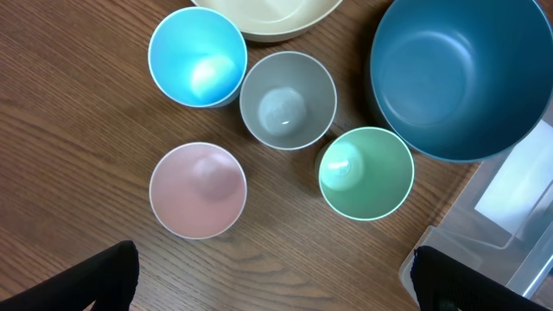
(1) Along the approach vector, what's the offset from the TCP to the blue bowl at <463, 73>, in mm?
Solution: 247 mm from the fingertips.
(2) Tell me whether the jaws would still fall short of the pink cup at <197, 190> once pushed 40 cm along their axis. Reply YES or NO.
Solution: NO
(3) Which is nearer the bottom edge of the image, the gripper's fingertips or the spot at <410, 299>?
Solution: The spot at <410, 299> is nearer the bottom of the image than the gripper's fingertips.
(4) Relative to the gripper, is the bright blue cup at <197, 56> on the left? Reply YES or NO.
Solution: YES
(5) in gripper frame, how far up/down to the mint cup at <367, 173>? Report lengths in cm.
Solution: Shift 7.5 cm down.
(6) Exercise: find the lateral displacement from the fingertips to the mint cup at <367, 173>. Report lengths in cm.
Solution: Close to 9.5 cm to the right.
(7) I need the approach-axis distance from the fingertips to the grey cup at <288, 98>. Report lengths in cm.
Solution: About 22.6 cm.
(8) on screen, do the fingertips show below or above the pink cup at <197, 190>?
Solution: The fingertips appear below the pink cup at <197, 190> in the photo.
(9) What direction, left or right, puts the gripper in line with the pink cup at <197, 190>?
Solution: Pretty sure it's left.
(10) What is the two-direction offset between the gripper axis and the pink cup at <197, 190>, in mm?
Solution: Go 84 mm to the left and 88 mm down.
